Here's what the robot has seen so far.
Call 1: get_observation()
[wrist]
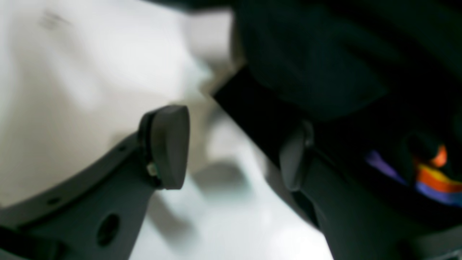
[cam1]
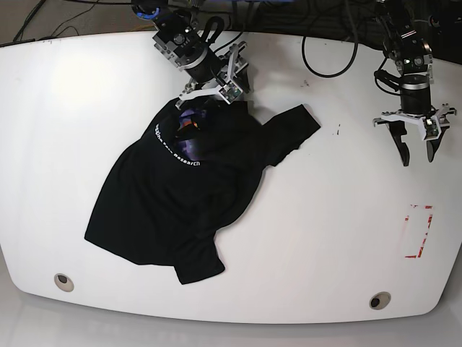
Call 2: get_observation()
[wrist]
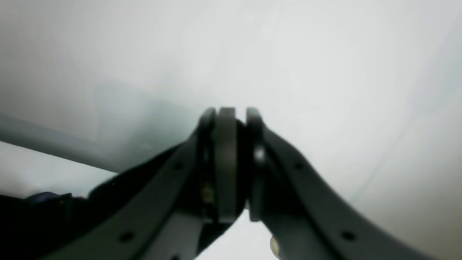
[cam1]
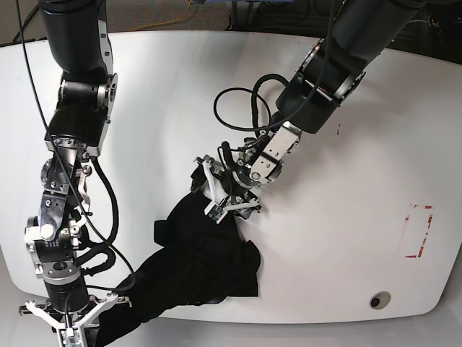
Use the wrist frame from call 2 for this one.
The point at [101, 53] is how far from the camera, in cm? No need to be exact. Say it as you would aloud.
fifty-two centimetres
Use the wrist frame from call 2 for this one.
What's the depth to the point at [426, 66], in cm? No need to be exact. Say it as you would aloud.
fifty centimetres
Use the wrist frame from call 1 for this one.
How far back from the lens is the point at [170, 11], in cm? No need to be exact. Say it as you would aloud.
fifteen centimetres
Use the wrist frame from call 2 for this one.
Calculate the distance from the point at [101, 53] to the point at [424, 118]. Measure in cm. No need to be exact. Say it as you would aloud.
sixty-seven centimetres
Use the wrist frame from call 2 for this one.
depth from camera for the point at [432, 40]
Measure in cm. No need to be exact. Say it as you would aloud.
forty-seven centimetres
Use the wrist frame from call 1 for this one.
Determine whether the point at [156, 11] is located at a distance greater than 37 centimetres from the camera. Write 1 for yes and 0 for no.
0
